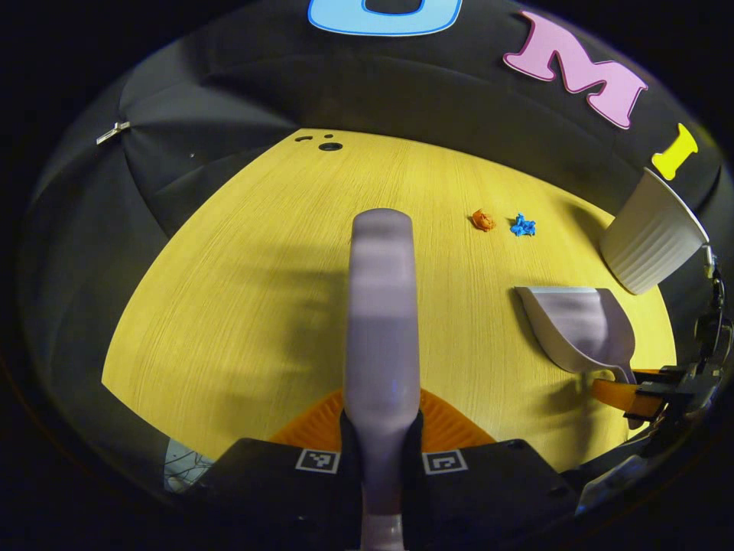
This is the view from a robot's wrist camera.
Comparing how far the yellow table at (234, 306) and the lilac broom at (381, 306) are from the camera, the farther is the yellow table.
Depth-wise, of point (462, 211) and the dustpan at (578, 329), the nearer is the dustpan at (578, 329).
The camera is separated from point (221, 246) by 10.9 inches.
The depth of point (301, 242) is 11.5 inches.
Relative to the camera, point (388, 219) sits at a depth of 5.5 inches.
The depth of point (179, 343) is 7.6 inches.
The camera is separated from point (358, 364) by 4.1 inches.
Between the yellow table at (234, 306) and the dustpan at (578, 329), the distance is 17.1 inches.
